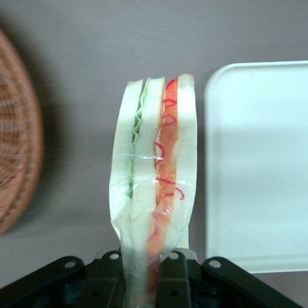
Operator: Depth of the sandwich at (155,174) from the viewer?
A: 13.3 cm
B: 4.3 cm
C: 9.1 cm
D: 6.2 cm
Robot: A
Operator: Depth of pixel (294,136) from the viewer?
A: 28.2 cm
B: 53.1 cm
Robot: A
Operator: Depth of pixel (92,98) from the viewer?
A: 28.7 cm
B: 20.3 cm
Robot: A
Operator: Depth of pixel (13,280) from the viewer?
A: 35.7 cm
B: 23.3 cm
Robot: A
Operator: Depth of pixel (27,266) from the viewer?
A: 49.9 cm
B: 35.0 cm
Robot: B
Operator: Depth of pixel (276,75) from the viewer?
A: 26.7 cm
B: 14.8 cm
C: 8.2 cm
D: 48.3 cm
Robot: A
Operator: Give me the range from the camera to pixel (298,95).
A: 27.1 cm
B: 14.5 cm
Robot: A
